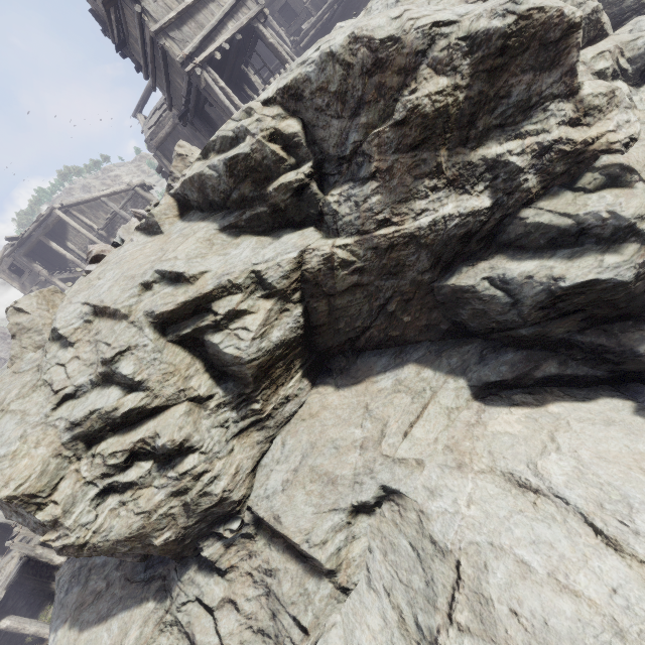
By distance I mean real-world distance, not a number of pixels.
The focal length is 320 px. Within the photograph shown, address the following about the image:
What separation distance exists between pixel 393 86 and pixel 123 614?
9.08m

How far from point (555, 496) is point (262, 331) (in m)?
3.91

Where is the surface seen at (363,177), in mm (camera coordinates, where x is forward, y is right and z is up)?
(4430, 561, 1986)

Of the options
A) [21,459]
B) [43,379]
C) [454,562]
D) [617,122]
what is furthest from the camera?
[43,379]

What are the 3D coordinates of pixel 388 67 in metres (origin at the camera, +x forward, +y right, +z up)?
(3.96, 0.81, 3.14)

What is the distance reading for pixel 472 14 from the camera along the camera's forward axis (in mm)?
3623

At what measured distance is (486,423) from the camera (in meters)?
4.41

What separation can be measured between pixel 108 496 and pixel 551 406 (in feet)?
20.9

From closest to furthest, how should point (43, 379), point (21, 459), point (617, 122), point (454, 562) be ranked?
1. point (454, 562)
2. point (617, 122)
3. point (21, 459)
4. point (43, 379)

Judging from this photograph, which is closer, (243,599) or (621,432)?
(621,432)

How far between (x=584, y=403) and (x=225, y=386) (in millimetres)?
4994

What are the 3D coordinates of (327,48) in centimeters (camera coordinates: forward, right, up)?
(412, 6, 350)

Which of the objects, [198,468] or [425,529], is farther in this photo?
[198,468]

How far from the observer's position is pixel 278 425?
17.4 ft

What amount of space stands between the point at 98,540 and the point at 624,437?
682cm

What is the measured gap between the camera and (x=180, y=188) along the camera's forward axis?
552 centimetres

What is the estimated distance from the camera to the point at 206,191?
5.26 meters

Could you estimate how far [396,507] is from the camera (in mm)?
4297

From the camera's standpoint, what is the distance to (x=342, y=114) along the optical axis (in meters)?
4.43

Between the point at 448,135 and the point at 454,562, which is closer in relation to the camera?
the point at 454,562

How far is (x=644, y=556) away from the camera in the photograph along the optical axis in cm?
274

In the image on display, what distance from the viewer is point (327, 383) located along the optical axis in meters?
5.66

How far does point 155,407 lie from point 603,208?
6.16 meters
